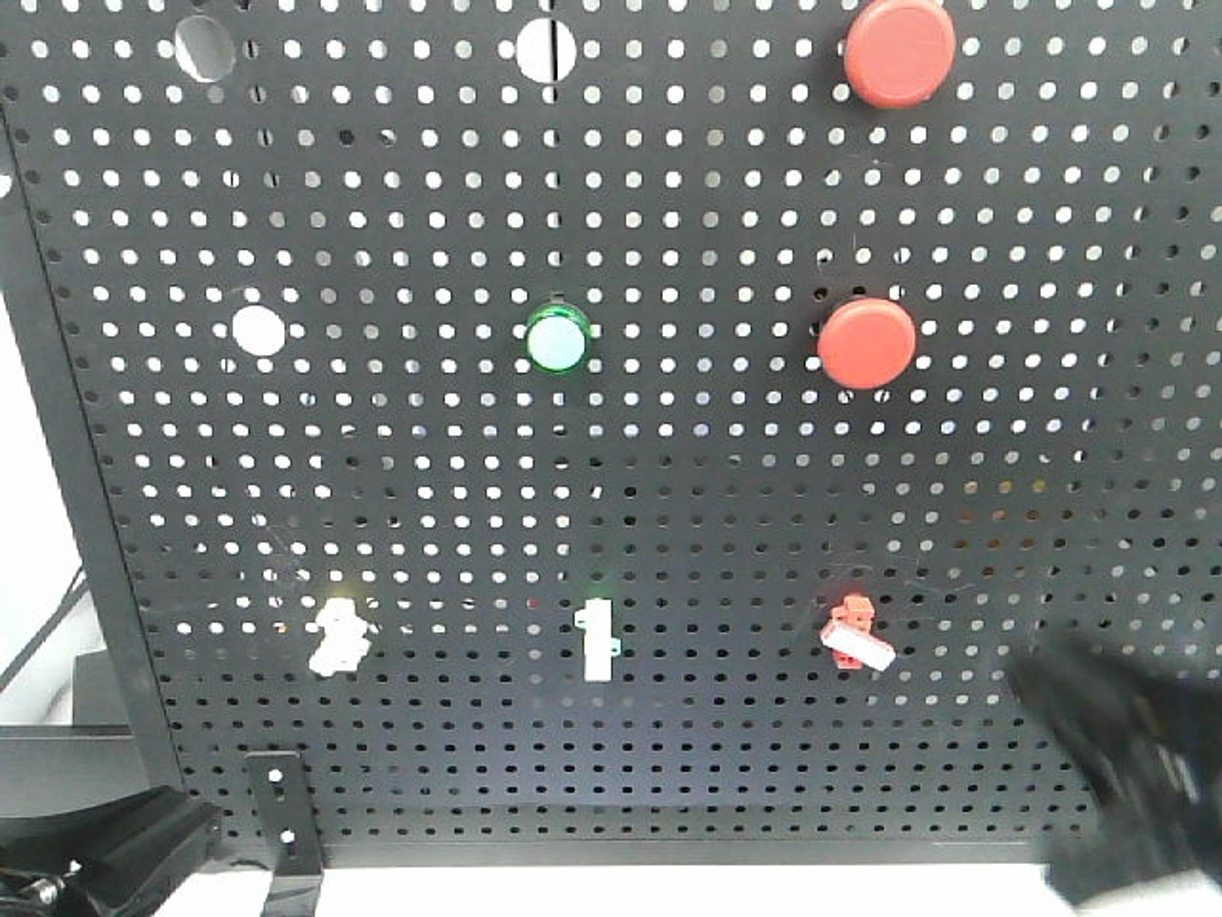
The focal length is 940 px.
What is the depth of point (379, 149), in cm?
36.7
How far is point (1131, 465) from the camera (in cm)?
43.3
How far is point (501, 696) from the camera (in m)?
0.490
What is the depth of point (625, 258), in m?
0.387
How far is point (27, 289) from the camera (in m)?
0.391
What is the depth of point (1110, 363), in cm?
41.2
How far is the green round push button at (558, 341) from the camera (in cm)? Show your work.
Actual span ≈ 3.0 cm
Endpoints: (524, 341), (592, 341)
Apparent span = 592 − 524 = 68 px
Distance = focal length × actual span / apparent span = 940 × 3.0 / 68 = 41.5 cm
